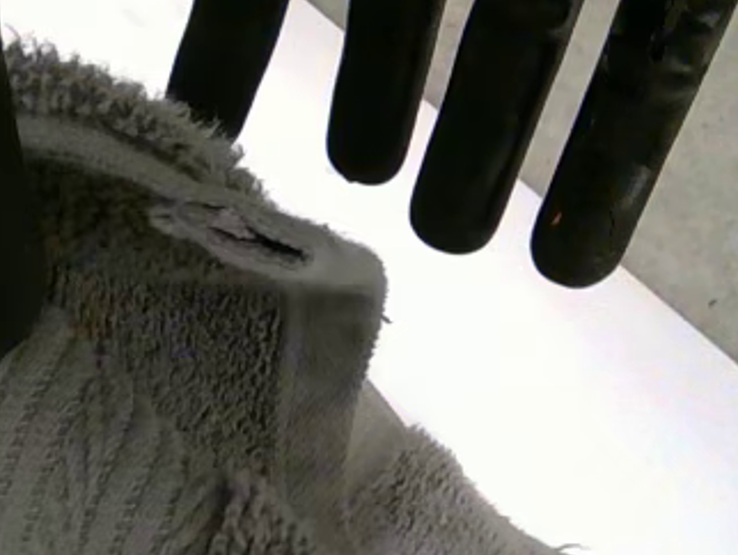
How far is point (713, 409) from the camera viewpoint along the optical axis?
476mm

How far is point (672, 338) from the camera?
533mm

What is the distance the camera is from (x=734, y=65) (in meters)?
0.541

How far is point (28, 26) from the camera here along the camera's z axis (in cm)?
37.8

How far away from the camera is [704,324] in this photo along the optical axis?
1.890ft

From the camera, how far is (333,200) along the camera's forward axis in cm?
42.3

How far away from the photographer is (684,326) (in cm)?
56.5

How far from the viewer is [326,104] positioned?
503 millimetres
